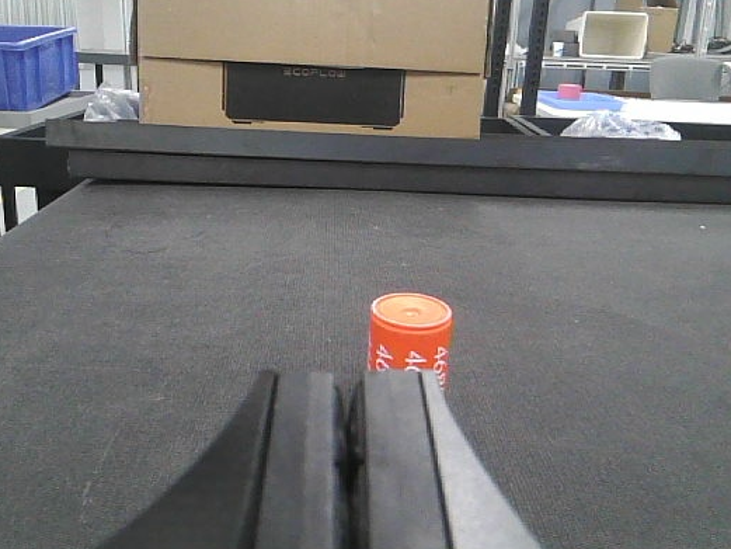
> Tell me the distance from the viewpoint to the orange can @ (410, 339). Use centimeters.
37.2 cm
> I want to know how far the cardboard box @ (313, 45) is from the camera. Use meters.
0.847 m
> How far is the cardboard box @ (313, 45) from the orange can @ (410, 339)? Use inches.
22.8 in
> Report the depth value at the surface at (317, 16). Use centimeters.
83.9 cm
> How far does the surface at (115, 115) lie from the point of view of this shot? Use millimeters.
1219 mm
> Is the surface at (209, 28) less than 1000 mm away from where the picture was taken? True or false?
True
